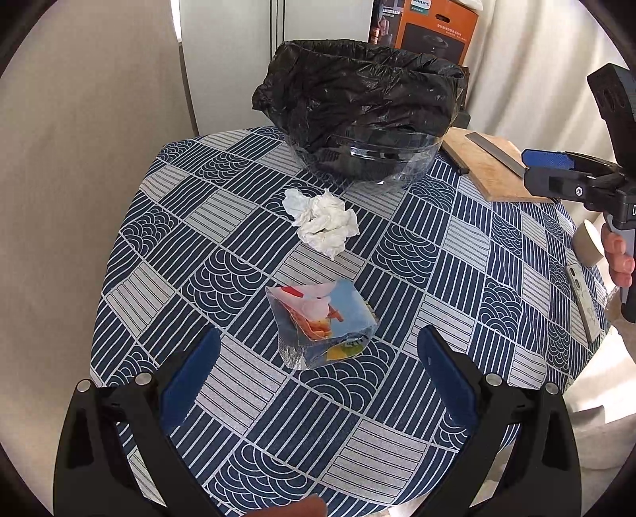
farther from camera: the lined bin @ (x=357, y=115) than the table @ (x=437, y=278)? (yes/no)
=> no
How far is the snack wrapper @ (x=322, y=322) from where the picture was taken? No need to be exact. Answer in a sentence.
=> It's 8 inches away.
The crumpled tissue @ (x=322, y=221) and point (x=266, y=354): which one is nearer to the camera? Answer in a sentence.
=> Point (x=266, y=354) is closest.
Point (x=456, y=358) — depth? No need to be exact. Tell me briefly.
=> 3 inches, roughly.
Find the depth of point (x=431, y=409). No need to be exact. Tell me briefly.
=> Close to 7 inches.
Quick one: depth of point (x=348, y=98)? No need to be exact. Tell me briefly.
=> Maybe 7 inches.
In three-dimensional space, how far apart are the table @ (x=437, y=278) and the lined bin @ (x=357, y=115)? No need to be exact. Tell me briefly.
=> Roughly 8 inches.
